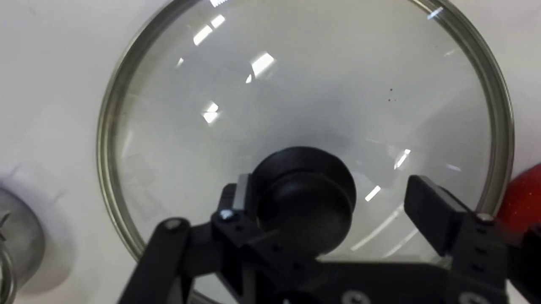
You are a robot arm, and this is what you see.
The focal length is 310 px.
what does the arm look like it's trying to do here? Grasp the lid by its handle
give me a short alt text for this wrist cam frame Robot gripper above a glass lid
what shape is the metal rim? Round
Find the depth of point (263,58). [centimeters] roughly 18.9 centimeters
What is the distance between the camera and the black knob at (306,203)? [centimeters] roughly 15.7 centimeters
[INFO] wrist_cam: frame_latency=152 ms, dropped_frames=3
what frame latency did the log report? 152 ms
